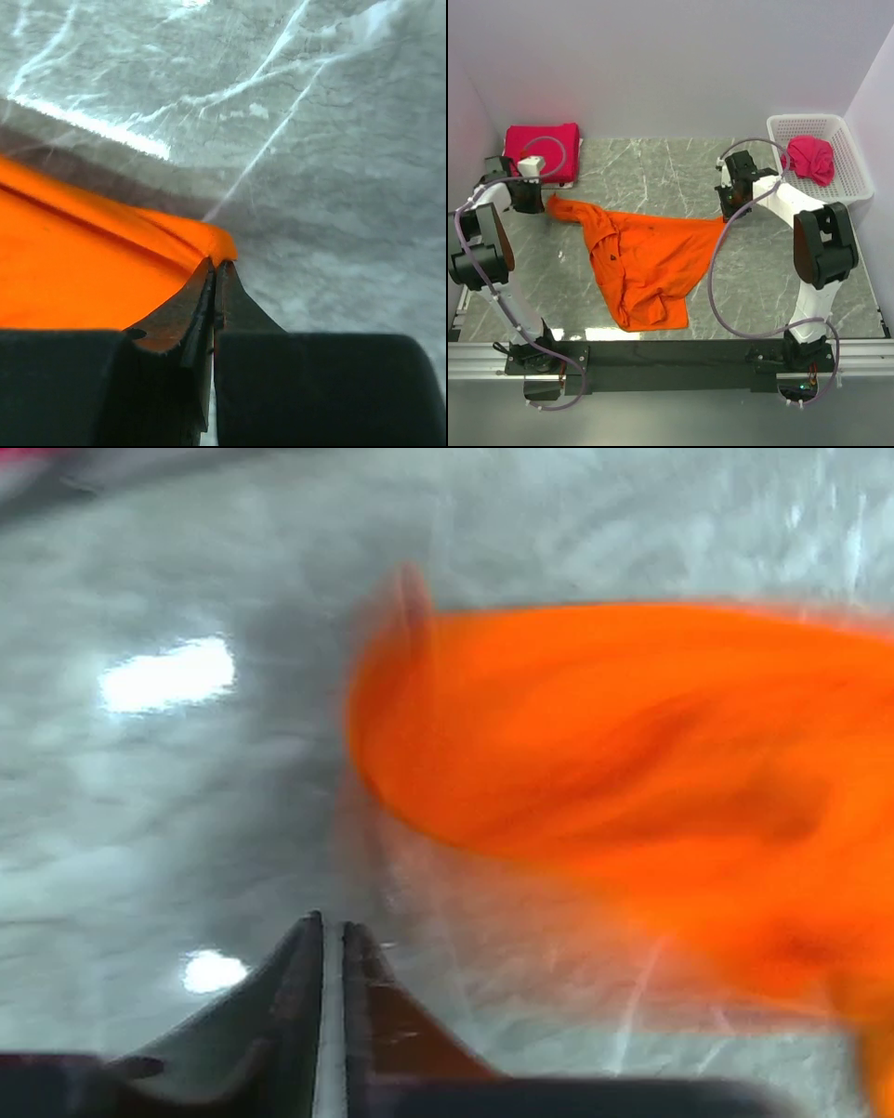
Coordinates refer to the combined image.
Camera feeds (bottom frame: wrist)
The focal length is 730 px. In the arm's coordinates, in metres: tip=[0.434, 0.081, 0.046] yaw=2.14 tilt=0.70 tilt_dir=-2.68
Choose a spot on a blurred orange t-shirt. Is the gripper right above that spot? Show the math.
Blurred orange t-shirt: pixel (643, 773)
Where the gripper would land: (327, 898)
Error right in the image ~ 0.077 m
Error up in the image ~ 0.031 m
Image right, in the arm's axes = (cos(yaw), sin(yaw)) = (cos(2.14), sin(2.14)) = (-0.539, 0.842)
Image up, in the arm's axes = (-sin(yaw), cos(yaw)) = (-0.842, -0.539)
Move = error right * image right + error up * image up = 0.077 * (-0.539, 0.842) + 0.031 * (-0.842, -0.539) = (-0.068, 0.048) m
New position = tip + move = (0.434, 0.081) + (-0.068, 0.048) = (0.366, 0.129) m
Length of the move = sqrt((-0.068)**2 + 0.048**2) = 0.083 m
Lined up (within 0.02 m)? 0.083 >= 0.02, so no
